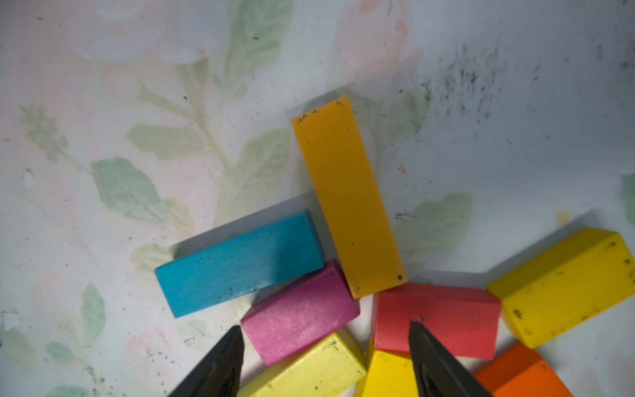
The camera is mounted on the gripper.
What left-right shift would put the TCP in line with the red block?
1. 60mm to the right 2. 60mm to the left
1. 60mm to the right
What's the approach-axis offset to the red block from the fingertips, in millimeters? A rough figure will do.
16mm
